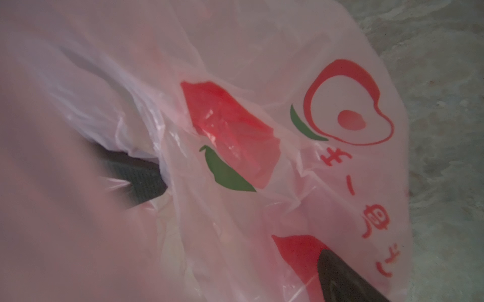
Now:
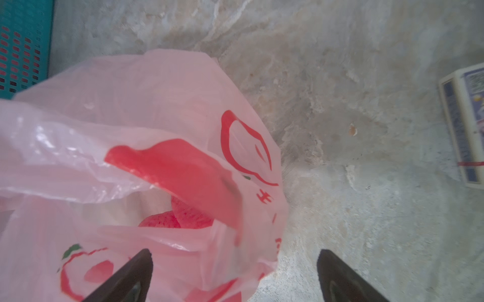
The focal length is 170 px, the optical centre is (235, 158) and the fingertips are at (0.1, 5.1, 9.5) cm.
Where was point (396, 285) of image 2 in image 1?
out of view
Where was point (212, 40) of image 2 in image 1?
[394, 20]
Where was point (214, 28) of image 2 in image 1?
[403, 6]
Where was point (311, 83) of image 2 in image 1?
out of view
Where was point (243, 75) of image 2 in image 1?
[420, 78]
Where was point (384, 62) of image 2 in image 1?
out of view
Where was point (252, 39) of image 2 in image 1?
[453, 40]
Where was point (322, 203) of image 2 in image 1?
[462, 262]
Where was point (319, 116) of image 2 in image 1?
out of view
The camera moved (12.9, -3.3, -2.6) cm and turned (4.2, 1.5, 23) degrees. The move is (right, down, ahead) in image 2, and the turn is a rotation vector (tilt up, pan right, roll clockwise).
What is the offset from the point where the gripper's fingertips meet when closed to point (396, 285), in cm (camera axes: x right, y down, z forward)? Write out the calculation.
Match in image 1: out of view, so can't triangulate
Depth by eye ≈ 16.0 cm
Right of the camera ≈ 15.3 cm
Down from the camera ≈ 11.1 cm
Offset = (right, down, depth) − fingertips = (15.3, 11.1, 16.0) − (0.1, 5.1, 9.5) = (15.2, 6.0, 6.5) cm
Between the fingers? no
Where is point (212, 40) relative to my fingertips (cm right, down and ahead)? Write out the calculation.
Match in image 1: (394, 20)
Lens distortion: small
With the camera's turn undone = (394, 20) rotated by (-4.2, -1.5, -23) degrees = (318, -3)
Shift in x = 318 − 212 = 106 px
Pixels from centre = 318 − 235 = 83 px
Depth = (focal length × move right − pixels from centre × move ahead) / shift = (170 × 12.9 − 83 × (-2.6)) / 106 = (2193 − (-215.8)) / 106 = 2408.8 / 106 = 22.7 cm
Right of the camera ≈ -3.0 cm
Down from the camera ≈ -14.8 cm
Offset = (right, down, depth) − fingertips = (-3.0, -14.8, 22.7) − (0.1, 5.1, 9.5) = (-3.1, -19.9, 13.2) cm
Between the fingers? no
